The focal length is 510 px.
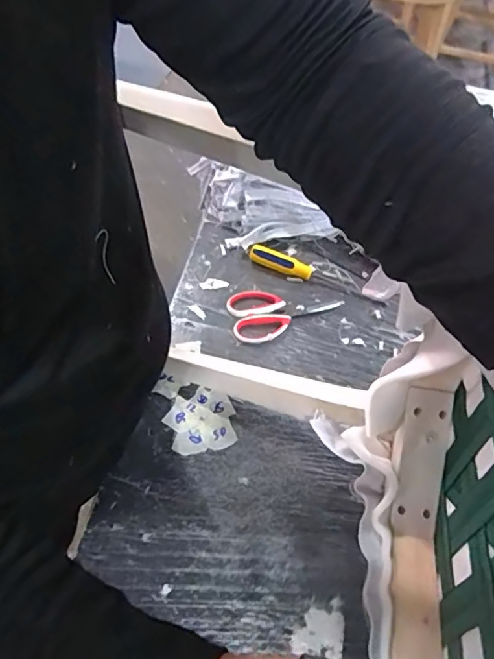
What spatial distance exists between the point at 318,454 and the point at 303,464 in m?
0.03

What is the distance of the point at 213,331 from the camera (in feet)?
2.73

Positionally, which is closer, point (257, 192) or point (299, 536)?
point (299, 536)

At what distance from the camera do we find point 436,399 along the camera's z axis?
0.62 meters

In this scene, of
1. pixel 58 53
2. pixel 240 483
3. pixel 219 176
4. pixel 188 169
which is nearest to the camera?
pixel 58 53

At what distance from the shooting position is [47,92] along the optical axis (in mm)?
230

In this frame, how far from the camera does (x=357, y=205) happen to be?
0.27 meters

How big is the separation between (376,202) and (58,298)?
20.3 cm

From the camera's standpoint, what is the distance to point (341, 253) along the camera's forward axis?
94.6cm

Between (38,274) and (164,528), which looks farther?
(164,528)

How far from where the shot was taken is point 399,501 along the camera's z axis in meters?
0.63

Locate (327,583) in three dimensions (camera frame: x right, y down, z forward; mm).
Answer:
(98, 311, 629)

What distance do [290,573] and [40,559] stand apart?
1.353 feet

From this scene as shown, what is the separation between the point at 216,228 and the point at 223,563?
0.59 m

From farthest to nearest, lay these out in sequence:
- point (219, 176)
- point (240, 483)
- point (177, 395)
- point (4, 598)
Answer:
point (219, 176), point (177, 395), point (240, 483), point (4, 598)

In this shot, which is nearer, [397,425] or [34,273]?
[34,273]

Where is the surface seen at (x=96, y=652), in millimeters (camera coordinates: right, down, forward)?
(-72, 154, 245)

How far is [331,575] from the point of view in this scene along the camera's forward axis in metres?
0.64

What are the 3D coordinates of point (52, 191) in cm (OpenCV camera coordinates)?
(-9.8, -7.0, 25.8)

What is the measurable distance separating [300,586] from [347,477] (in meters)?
0.15

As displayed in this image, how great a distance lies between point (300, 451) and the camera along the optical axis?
72.4 cm

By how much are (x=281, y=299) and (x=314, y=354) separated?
4.63 inches

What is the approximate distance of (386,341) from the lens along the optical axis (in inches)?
33.03
